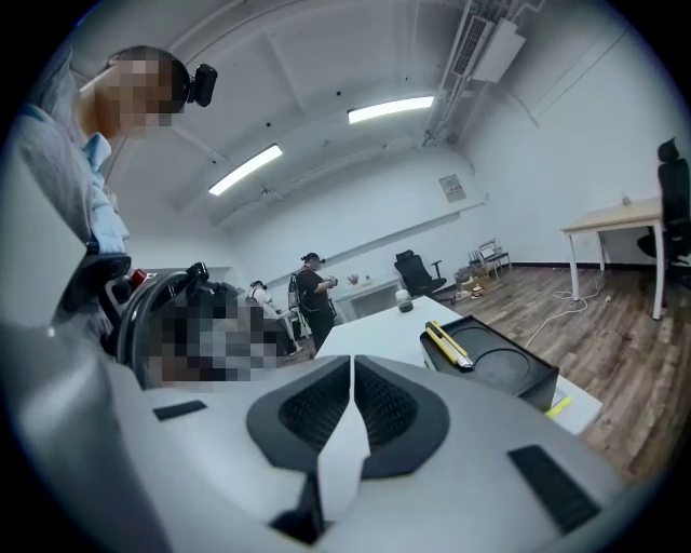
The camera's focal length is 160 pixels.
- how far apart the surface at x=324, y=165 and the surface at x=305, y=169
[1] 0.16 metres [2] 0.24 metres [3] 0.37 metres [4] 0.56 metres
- [3]
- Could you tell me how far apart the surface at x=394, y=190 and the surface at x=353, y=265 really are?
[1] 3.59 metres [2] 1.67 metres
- [2]
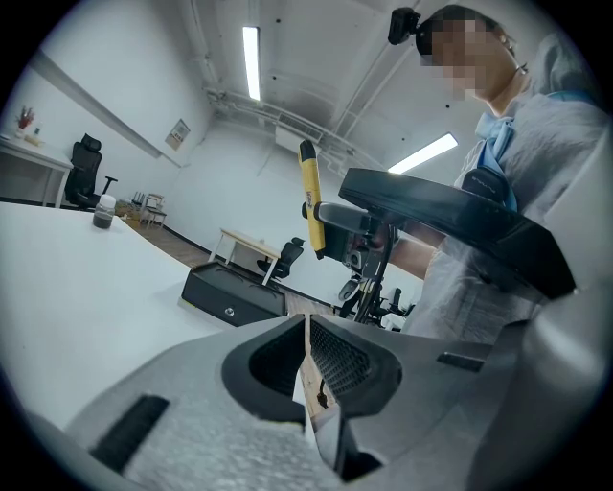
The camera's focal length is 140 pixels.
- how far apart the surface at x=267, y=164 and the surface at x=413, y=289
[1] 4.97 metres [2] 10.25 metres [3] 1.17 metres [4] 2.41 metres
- [1]
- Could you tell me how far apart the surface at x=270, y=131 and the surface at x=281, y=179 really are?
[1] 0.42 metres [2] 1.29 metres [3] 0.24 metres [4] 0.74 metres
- [2]
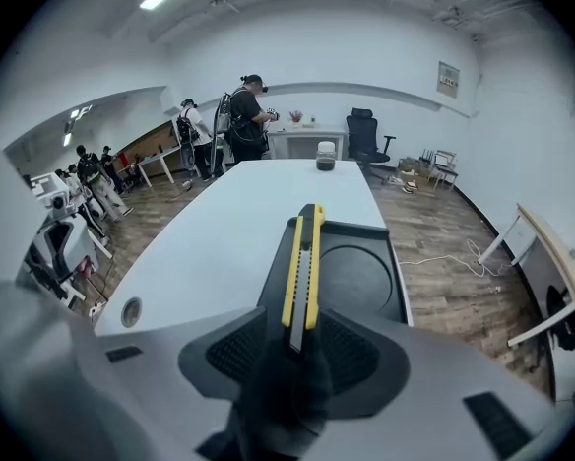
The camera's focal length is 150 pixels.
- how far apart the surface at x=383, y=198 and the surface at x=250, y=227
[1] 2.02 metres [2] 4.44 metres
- [1]
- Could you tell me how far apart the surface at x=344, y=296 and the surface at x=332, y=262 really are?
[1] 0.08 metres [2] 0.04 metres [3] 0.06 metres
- [2]
